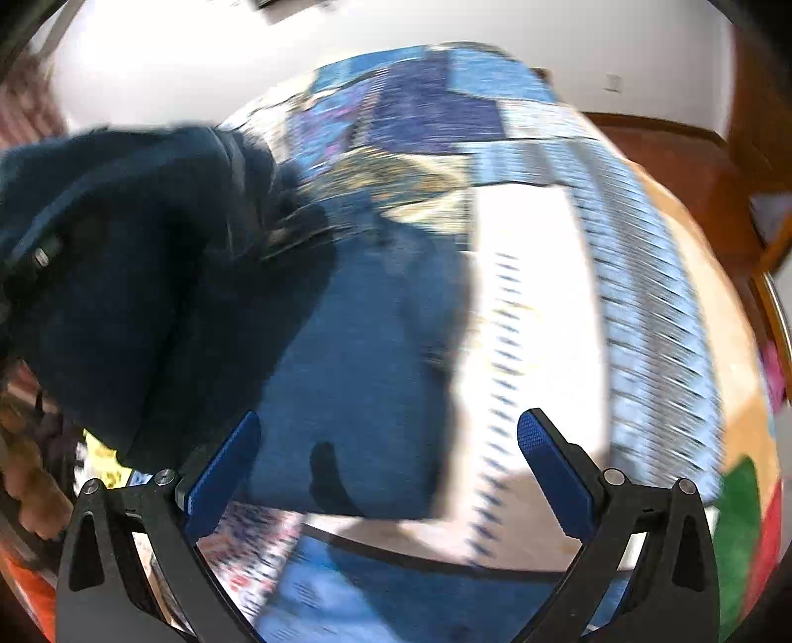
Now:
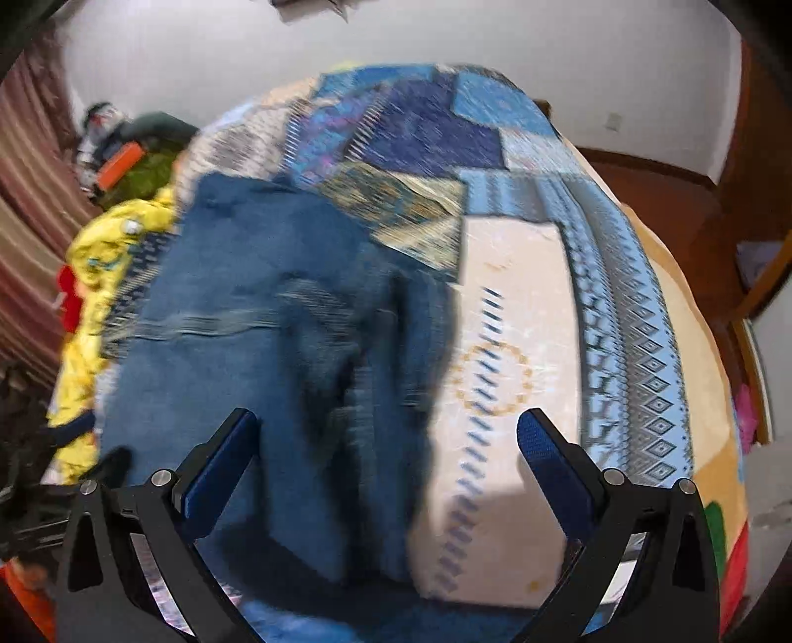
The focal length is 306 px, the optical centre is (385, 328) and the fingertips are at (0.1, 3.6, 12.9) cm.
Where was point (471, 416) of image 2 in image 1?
[494, 377]
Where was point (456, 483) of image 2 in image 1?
[484, 447]
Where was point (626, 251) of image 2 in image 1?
[637, 205]
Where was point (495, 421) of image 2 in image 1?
[518, 380]
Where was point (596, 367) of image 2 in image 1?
[616, 319]
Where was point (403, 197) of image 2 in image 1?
[410, 175]
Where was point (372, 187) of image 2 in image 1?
[378, 170]
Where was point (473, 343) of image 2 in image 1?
[491, 306]
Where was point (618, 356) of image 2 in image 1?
[638, 308]
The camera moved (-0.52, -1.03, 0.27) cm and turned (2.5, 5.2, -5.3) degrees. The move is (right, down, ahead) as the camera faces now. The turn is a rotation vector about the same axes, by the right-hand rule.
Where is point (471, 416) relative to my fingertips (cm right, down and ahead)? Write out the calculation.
Same point in image 1: (494, 377)
Lens distortion: too large to triangulate
Estimated depth ≈ 16.7 cm
Right of the camera ≈ 5.0 cm
Down from the camera ≈ 5.1 cm
Offset = (right, down, depth) − fingertips = (5.0, 5.1, 16.7) − (0.1, 3.6, 12.9) = (4.9, 1.5, 3.8) cm
Between the fingers? no
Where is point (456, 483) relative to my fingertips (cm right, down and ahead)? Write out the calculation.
Same point in image 1: (484, 447)
Lens distortion: too large to triangulate
Estimated depth ≈ 14.6 cm
Right of the camera ≈ 3.8 cm
Down from the camera ≈ 8.3 cm
Offset = (right, down, depth) − fingertips = (3.8, 8.3, 14.6) − (0.1, 3.6, 12.9) = (3.7, 4.7, 1.7) cm
Between the fingers? no
